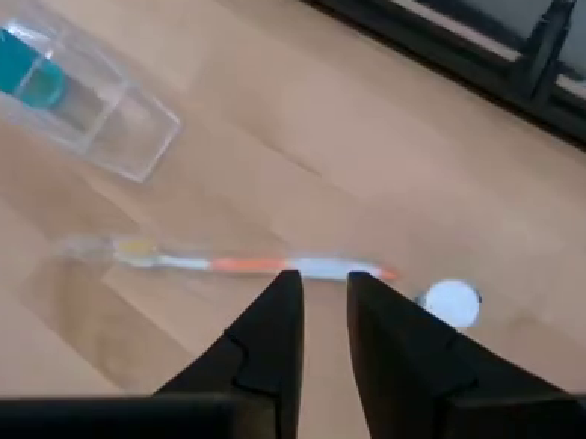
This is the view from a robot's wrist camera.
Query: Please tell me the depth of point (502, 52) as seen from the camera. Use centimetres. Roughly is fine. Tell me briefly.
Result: 29 cm.
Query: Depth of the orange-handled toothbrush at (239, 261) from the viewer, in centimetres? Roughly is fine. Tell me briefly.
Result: Roughly 32 cm from the viewpoint.
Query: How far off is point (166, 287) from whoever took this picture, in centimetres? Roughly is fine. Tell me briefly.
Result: Looks like 33 cm.
